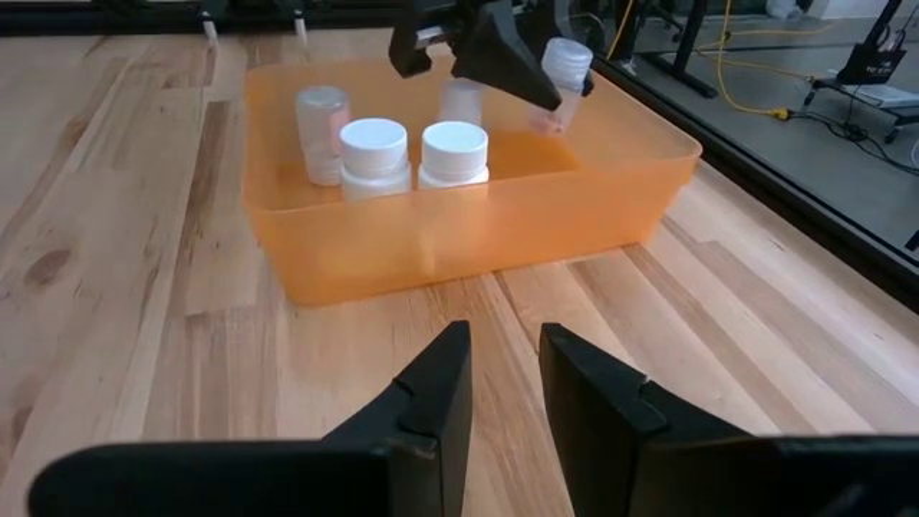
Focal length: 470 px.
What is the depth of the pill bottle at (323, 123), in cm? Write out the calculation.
True size ≈ 6.7 cm
Opposite edges: (320, 86), (329, 186)
Apparent size = √((329 - 320)² + (186 - 86)²) = 100 px
Depth = focal length · true size / apparent size = 470 · 6.7 / 100 = 31.5 cm
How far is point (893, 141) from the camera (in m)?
2.438
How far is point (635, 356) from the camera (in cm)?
23.6
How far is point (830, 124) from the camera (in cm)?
254.2
